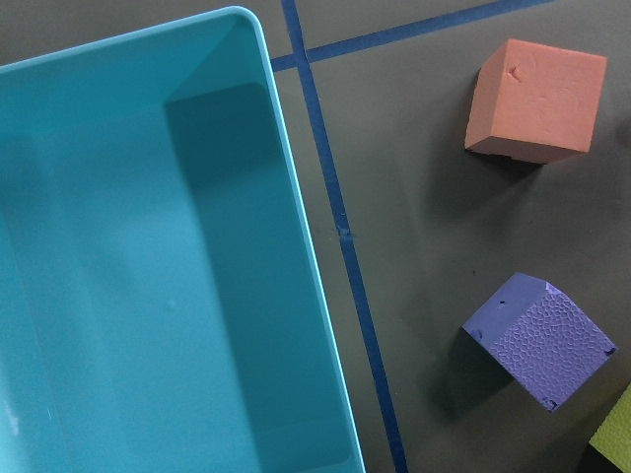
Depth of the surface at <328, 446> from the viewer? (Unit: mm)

361 millimeters

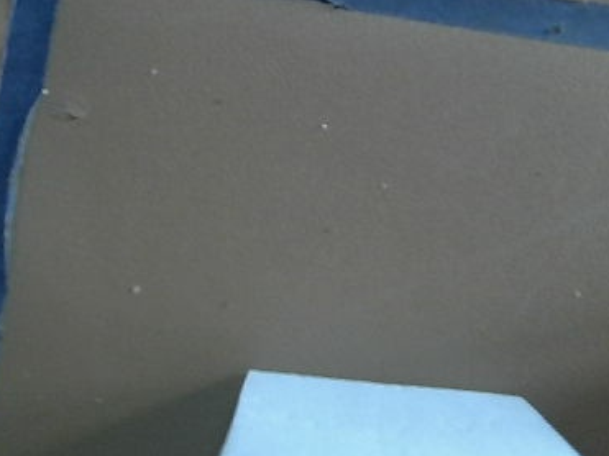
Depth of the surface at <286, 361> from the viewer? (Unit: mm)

164 millimeters

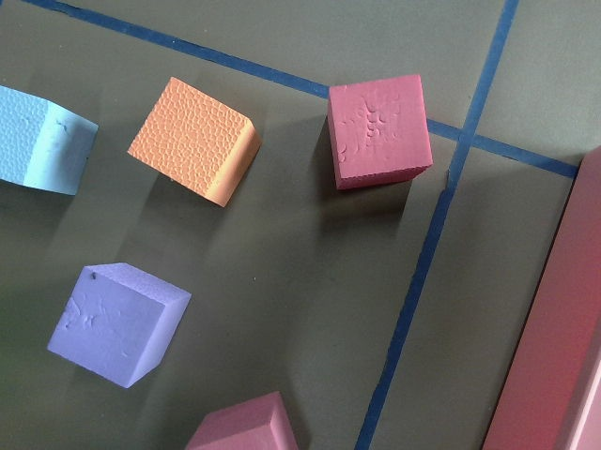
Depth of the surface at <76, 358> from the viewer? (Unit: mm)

280 millimeters

